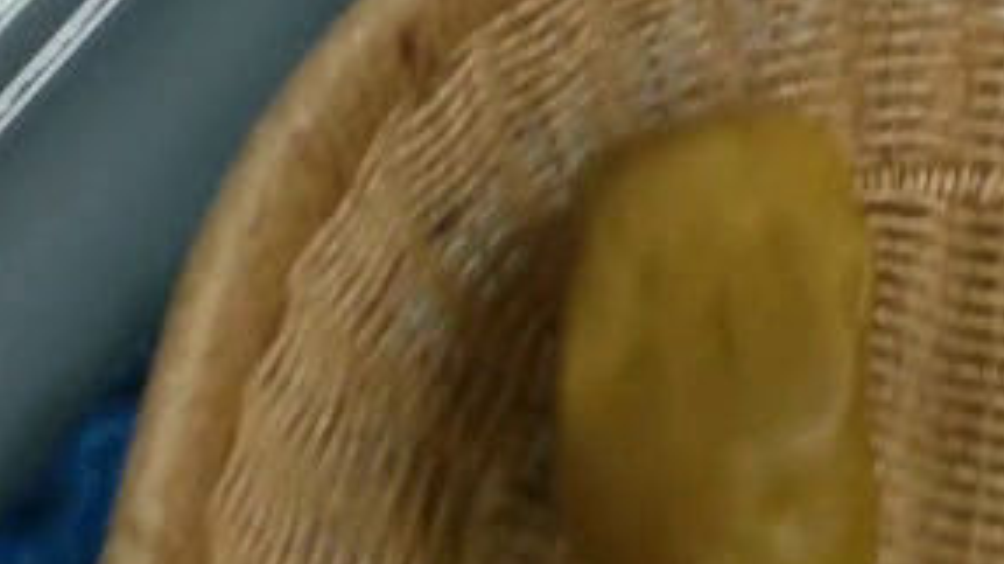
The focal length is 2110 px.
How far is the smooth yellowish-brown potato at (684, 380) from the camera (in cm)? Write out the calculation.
Real size ≈ 5.0 cm
Edges: (557, 380), (869, 380)
Apparent size = 869 - 557 = 312 px
Distance from the camera = focal length · real size / apparent size = 2110 · 5.0 / 312 = 33.8 cm
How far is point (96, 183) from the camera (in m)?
0.643
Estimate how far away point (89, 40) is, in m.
0.581
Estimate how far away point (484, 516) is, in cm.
38.5
